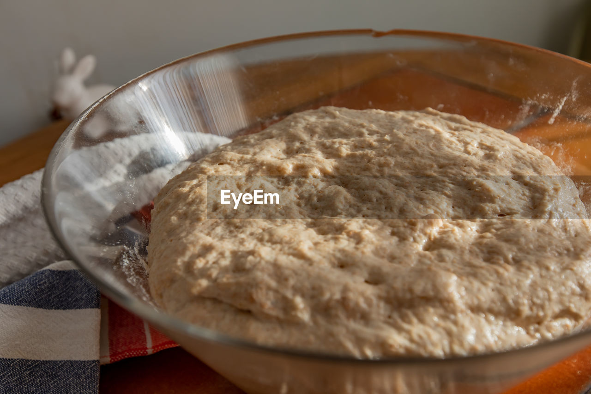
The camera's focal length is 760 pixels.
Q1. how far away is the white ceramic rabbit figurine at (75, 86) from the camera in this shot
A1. Roughly 77.1 cm

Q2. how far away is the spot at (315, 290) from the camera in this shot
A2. Roughly 38.2 cm

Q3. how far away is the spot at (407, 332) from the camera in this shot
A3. Roughly 36.7 cm

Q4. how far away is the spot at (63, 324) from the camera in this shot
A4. Roughly 47.0 cm

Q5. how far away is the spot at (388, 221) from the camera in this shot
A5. Roughly 43.1 cm

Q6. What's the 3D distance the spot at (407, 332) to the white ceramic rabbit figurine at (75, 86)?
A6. Roughly 52.2 cm

